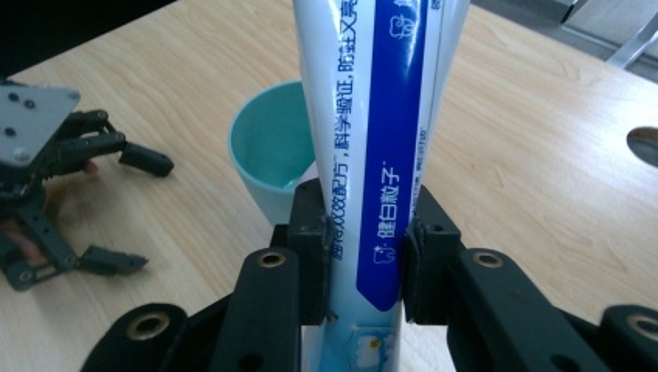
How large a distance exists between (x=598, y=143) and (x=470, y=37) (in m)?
0.177

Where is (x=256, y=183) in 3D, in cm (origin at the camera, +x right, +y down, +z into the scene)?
(-3.7, -0.2, 17.7)

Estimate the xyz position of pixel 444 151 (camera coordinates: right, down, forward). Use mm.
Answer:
(106, -32, 303)

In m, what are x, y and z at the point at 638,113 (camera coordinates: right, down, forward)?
(0.292, -0.069, 0.314)

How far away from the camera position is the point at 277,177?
0.257 metres

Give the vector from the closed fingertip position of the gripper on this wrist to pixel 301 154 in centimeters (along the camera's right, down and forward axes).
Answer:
(-2.9, -3.4, 14.8)

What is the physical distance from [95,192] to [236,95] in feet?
0.533

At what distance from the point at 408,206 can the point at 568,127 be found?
314mm

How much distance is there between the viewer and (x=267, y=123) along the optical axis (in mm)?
225

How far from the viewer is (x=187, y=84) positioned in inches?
14.62

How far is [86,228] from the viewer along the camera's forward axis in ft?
0.922

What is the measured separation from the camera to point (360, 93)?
0.069 metres

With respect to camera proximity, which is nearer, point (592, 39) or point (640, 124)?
point (640, 124)

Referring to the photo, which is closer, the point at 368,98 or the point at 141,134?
the point at 368,98

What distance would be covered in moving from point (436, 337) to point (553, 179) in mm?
169

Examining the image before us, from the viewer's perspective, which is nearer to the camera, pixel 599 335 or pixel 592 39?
pixel 599 335

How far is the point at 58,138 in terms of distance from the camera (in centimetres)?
24.8

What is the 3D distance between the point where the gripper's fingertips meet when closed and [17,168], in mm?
187

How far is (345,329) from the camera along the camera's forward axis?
3.37 inches

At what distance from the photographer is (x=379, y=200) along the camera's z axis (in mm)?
76

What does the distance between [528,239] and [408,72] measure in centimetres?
24.0

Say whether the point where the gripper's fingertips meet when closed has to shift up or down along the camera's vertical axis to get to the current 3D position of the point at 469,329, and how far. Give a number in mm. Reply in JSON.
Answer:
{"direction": "down", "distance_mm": 20}

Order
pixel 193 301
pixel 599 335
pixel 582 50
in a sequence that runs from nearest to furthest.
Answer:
pixel 599 335, pixel 193 301, pixel 582 50

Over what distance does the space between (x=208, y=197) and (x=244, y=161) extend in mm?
102

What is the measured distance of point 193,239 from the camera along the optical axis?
0.890 feet

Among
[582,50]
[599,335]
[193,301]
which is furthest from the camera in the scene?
[582,50]

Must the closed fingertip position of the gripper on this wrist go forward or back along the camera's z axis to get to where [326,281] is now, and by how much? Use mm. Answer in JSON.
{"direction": "back", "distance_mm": 30}
